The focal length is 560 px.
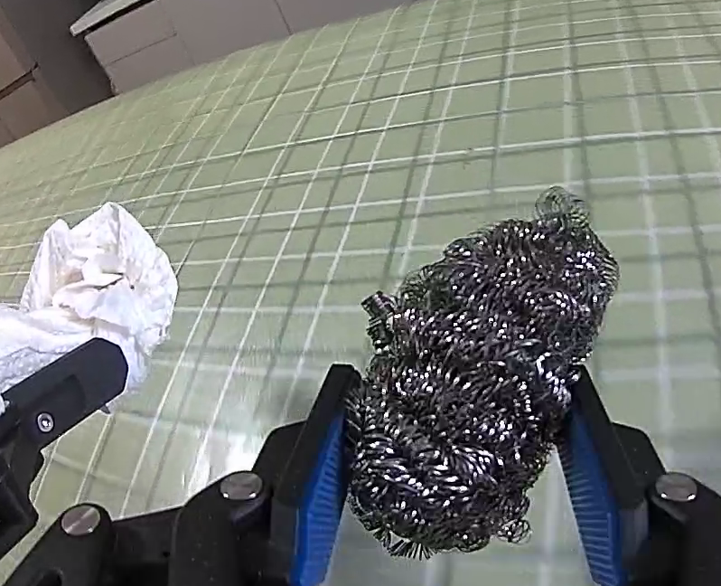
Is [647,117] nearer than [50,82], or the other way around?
[647,117]

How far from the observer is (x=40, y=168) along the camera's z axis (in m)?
0.569

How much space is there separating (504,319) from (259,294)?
0.625ft

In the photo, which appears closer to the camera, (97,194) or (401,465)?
(401,465)

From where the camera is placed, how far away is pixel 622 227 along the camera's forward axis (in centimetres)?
21.0

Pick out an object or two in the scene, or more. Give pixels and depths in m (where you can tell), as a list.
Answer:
- paper towel (86,288)
- steel wool scrubber (480,383): 0.092 m

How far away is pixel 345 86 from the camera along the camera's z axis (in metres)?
0.377

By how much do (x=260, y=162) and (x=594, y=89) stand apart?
21.3 centimetres

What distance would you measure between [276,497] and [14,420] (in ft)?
0.217

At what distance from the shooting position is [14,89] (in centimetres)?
182.8

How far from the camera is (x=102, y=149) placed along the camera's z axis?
0.506 metres

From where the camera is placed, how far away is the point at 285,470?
3.36 inches

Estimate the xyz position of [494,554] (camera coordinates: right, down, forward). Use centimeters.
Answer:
(3.8, 8.2, 15.6)

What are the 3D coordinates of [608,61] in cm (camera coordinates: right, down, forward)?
(14.4, -13.6, 28.3)

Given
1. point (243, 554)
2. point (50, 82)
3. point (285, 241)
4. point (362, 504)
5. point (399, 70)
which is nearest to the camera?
point (243, 554)

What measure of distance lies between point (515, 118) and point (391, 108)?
0.280 ft

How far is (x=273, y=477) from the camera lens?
0.084 m

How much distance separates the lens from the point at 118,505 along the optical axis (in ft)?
0.746
